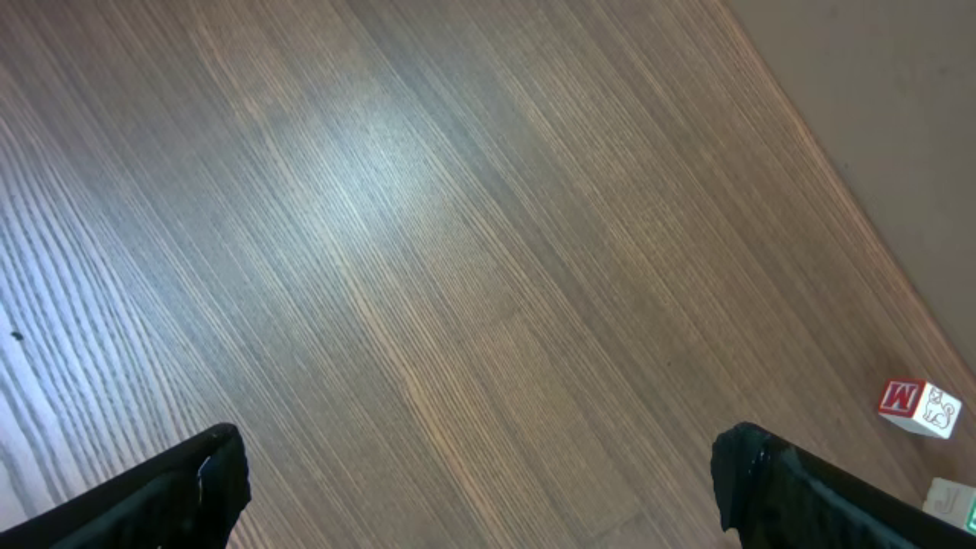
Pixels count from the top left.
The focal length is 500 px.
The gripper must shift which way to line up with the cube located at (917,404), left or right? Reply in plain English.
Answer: The side of the gripper that the cube located at (917,404) is on is the right.
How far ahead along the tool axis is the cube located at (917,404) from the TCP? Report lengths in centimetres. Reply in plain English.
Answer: The remaining forward travel before the fingers are even with the cube located at (917,404) is 20.3 cm.
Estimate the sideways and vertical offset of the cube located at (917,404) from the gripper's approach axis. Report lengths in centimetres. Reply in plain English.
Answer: To center the cube located at (917,404) on the tool axis, the gripper moves 30.6 cm right and 16.4 cm down.
